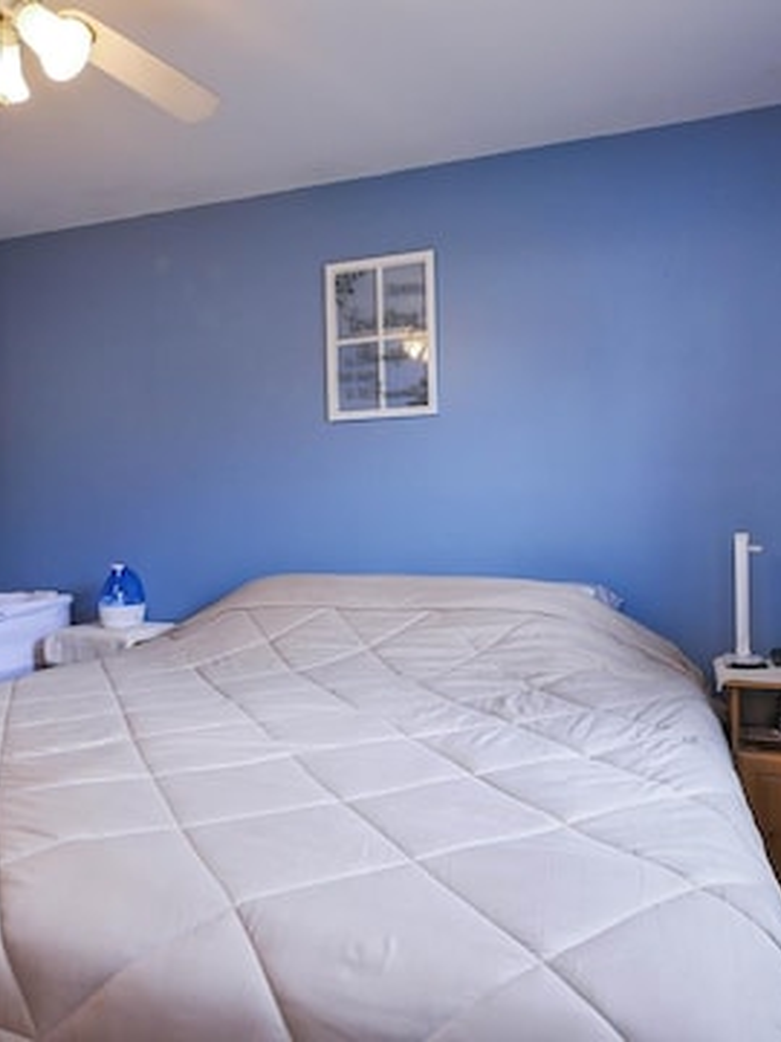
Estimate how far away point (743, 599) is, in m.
2.193
